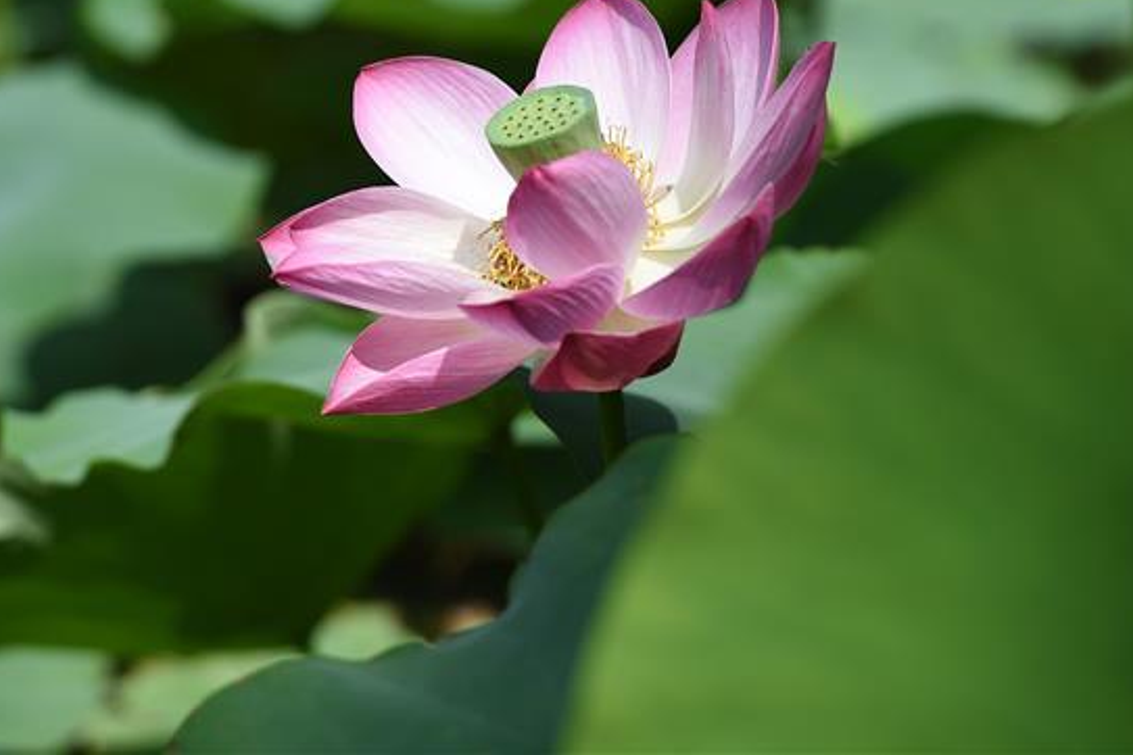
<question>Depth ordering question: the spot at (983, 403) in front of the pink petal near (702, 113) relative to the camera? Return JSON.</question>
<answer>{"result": true}</answer>
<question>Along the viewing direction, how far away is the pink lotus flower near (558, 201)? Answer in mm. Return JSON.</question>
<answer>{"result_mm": 970}</answer>
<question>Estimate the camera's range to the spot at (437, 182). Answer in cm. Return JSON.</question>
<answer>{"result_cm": 108.8}</answer>
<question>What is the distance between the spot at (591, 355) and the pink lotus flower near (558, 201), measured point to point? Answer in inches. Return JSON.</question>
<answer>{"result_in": 2.0}</answer>
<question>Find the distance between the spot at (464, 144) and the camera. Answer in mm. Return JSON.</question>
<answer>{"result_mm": 1094}</answer>
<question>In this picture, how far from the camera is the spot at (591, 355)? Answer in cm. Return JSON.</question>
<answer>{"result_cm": 99.0}</answer>
